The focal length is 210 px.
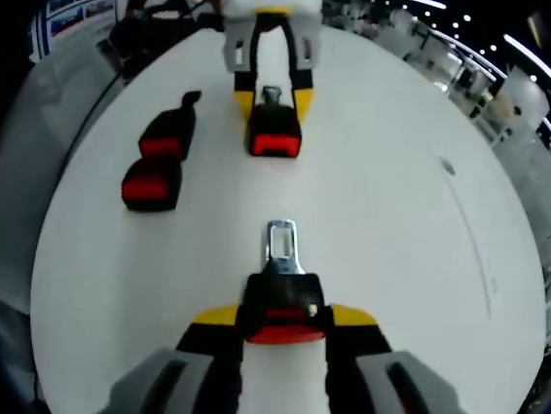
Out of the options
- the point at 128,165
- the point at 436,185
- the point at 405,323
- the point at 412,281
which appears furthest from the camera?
the point at 436,185

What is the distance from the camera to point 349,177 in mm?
210

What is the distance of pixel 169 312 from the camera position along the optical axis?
121 millimetres

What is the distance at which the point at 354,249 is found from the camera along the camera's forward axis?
0.166m

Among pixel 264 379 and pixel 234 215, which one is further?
pixel 234 215

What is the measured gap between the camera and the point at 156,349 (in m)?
0.104

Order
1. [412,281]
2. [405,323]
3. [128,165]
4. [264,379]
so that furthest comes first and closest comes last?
1. [128,165]
2. [412,281]
3. [405,323]
4. [264,379]

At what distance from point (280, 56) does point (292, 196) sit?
0.436m

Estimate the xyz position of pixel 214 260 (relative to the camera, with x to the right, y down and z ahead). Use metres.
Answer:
(-0.046, 0.040, 0.148)

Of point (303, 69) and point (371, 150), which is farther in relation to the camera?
point (371, 150)

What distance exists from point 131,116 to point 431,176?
1.518 feet

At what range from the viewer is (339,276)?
15.2 centimetres

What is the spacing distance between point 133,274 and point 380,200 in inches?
9.62

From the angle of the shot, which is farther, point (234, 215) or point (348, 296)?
point (234, 215)

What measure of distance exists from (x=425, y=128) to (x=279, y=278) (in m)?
0.440

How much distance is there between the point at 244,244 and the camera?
6.21 inches

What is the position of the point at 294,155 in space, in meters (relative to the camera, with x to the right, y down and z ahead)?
(0.019, -0.053, 0.206)

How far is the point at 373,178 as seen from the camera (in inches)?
8.46

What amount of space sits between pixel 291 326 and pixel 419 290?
14.0 cm

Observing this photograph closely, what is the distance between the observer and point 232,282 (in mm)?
140

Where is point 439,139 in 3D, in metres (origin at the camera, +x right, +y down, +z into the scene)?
(0.351, -0.150, 0.320)

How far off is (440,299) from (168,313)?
252 millimetres

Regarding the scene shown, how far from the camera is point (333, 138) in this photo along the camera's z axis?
0.242 meters
